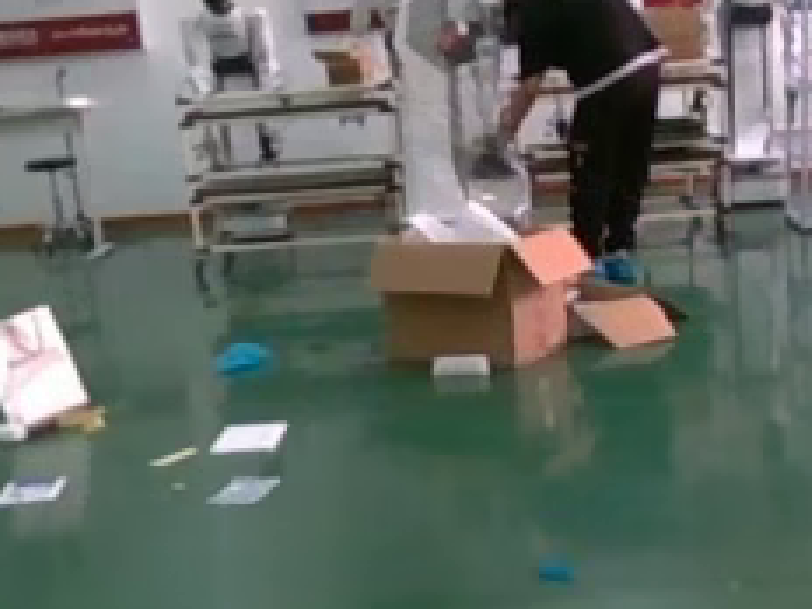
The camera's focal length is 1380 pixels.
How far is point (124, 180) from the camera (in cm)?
659.6
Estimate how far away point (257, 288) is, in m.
6.23
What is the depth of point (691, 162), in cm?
680.5
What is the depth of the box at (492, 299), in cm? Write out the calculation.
Actual size ≈ 62.2 cm
Endpoints: (387, 304), (566, 296)
Size in the image = sqrt((566 - 387)^2 + (304 - 296)^2) = 179 px
Depth = focal length * actual size / size in the image = 1380 * 62.2 / 179 = 479.5 cm
